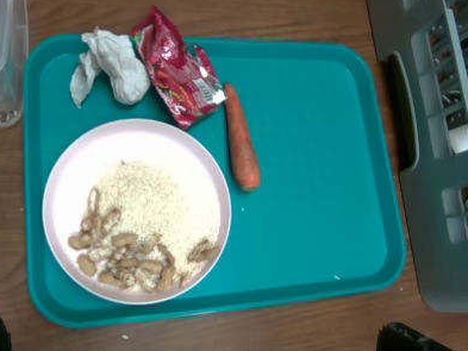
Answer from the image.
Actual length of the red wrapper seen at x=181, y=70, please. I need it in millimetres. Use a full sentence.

The real-world length of the red wrapper seen at x=181, y=70 comes to approximately 120 millimetres.

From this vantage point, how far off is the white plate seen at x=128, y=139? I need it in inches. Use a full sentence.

The white plate seen at x=128, y=139 appears at a camera distance of 15.9 inches.

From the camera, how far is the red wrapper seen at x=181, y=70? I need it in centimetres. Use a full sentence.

Along the camera's viewing axis, the red wrapper seen at x=181, y=70 is 42.6 centimetres out.

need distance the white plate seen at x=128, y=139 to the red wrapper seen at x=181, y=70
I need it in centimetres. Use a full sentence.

The estimated distance from the red wrapper seen at x=181, y=70 to the white plate seen at x=128, y=139 is 10.0 centimetres.

